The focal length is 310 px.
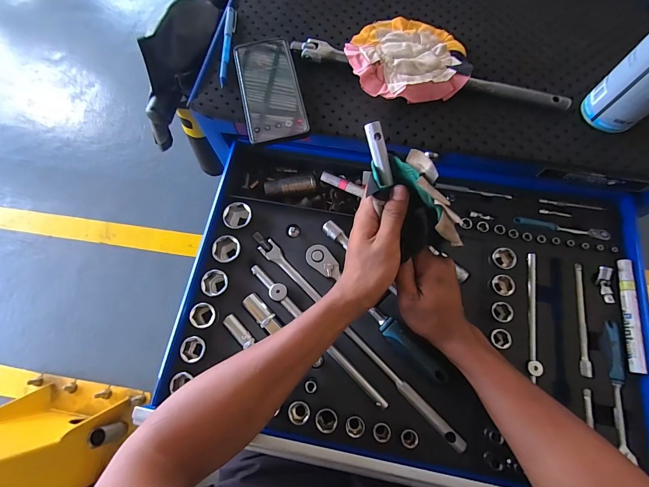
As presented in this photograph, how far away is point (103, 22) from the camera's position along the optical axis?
70.42 inches

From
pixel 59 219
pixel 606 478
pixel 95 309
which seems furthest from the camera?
pixel 59 219

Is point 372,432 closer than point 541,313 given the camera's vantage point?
Yes

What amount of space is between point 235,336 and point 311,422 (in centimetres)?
14.1

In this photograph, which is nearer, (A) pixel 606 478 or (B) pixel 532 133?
(A) pixel 606 478

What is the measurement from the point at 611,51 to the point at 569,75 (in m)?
0.059

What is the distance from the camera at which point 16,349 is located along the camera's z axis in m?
1.235

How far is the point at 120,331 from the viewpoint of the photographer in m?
1.282

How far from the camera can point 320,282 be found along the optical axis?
425mm

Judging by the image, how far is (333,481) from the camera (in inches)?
15.31

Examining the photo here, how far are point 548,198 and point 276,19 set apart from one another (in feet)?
1.546

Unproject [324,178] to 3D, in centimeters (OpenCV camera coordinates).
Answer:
(0.0, -9.7, 46.6)

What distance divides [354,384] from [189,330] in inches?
8.68

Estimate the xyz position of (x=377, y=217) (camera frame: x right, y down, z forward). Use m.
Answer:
(0.057, -0.028, 0.337)

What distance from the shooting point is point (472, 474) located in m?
0.338

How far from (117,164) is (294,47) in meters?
1.464

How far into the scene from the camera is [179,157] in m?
1.516

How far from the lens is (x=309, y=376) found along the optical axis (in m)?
0.383

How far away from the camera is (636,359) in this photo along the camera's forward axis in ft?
1.237

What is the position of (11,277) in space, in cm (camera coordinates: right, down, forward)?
(-131.5, 14.1, 131.1)

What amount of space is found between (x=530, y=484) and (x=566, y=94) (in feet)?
1.485

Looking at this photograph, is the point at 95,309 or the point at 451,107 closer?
the point at 451,107

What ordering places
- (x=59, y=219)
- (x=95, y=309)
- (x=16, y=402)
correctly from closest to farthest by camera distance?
(x=16, y=402), (x=95, y=309), (x=59, y=219)
